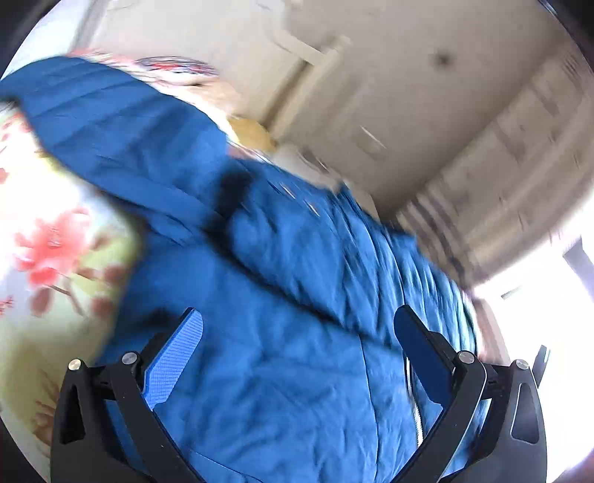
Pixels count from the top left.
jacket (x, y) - [282, 334]
